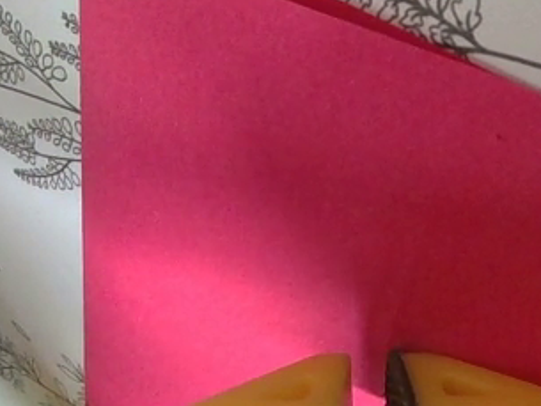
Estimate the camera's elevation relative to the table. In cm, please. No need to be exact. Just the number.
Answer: 6
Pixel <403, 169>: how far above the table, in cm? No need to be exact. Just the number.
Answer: 0
